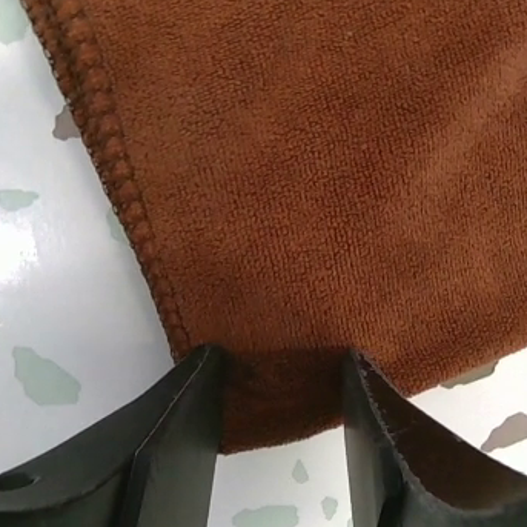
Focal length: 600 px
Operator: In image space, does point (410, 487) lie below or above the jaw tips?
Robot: Below.
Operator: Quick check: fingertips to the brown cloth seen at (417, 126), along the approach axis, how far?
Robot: About 37 mm.
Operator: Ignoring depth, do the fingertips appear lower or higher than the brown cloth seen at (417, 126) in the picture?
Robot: Lower.
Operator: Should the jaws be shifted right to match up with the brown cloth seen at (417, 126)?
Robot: Yep.
